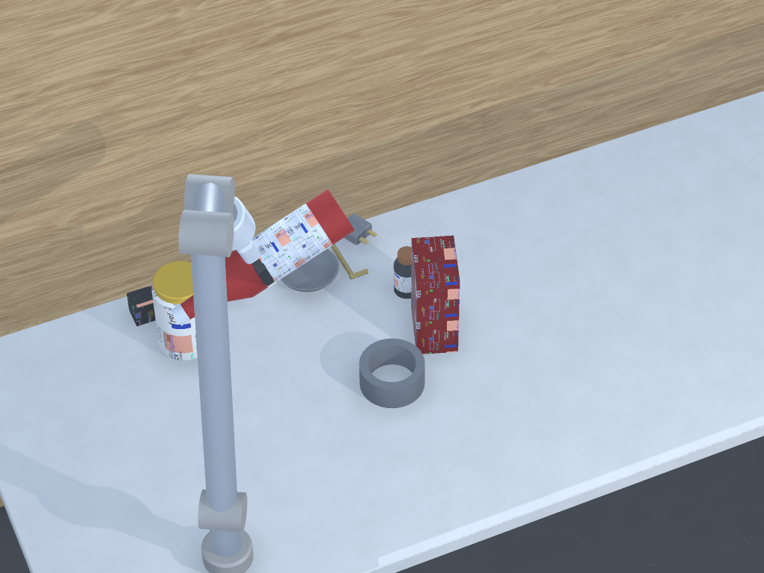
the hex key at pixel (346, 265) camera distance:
11.6 ft
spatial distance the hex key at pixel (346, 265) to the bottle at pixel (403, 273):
0.4 ft
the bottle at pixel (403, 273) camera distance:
11.3 ft
